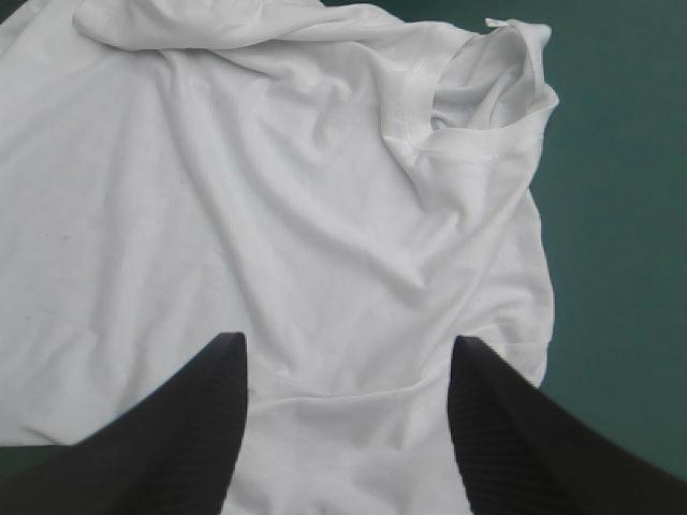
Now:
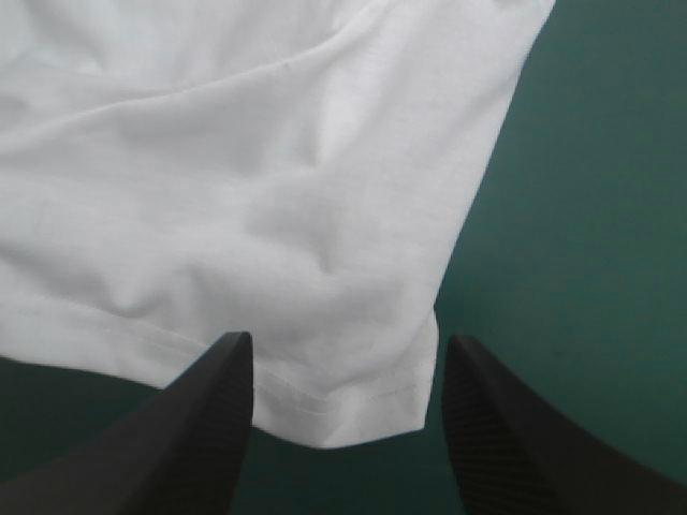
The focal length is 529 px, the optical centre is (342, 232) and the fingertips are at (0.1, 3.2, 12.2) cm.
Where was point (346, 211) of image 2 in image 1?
[418, 484]
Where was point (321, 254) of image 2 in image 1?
[400, 509]
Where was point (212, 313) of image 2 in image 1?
out of view
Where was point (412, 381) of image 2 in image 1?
out of view
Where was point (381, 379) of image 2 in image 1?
out of view
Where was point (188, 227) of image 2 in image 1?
[320, 475]
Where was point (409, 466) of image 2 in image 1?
out of view
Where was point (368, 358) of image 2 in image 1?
out of view
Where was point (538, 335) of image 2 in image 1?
out of view
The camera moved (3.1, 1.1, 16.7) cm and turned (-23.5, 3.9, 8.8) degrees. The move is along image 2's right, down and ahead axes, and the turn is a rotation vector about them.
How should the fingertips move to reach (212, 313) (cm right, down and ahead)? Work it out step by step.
Match in image 1: out of view, so can't triangulate
Estimated depth ≈ 18.3 cm
Right of the camera = (x − centre x) × depth ÷ focal length = (212 − 342) × 18.3 ÷ 529 = -4.5 cm
Down from the camera = (y − centre y) × depth ÷ focal length = (313 − 232) × 18.3 ÷ 529 = 2.8 cm
Offset = (right, down, depth) − fingertips = (-4.5, 2.8, 18.3) − (0.1, 3.2, 12.2) = (-4.6, -0.4, 6.1) cm
Would the fingertips close on that exact spot? no
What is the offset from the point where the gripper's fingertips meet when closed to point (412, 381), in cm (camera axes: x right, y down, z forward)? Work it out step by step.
Match in image 1: out of view, so can't triangulate
Estimated depth ≈ 18.4 cm
Right of the camera = (x − centre x) × depth ÷ focal length = (412 − 342) × 18.4 ÷ 529 = 2.4 cm
Down from the camera = (y − centre y) × depth ÷ focal length = (381 − 232) × 18.4 ÷ 529 = 5.2 cm
Offset = (right, down, depth) − fingertips = (2.4, 5.2, 18.4) − (0.1, 3.2, 12.2) = (2.3, 2.0, 6.2) cm
Would the fingertips close on that exact spot? no
